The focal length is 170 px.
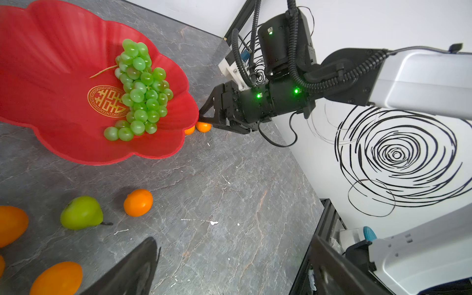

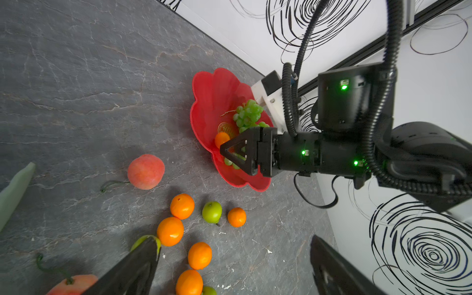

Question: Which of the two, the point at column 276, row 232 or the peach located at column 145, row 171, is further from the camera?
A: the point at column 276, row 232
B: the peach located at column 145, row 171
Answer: A

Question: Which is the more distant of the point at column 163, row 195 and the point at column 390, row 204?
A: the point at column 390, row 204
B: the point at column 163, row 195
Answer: A

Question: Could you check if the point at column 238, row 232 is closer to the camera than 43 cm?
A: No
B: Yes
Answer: B

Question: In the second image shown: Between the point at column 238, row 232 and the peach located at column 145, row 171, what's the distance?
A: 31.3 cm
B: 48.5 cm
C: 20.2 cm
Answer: C

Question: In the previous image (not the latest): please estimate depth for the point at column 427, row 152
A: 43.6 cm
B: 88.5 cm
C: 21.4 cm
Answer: A

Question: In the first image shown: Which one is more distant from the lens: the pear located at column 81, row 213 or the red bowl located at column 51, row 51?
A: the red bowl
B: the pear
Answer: A

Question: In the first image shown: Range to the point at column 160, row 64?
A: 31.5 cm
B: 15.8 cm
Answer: A

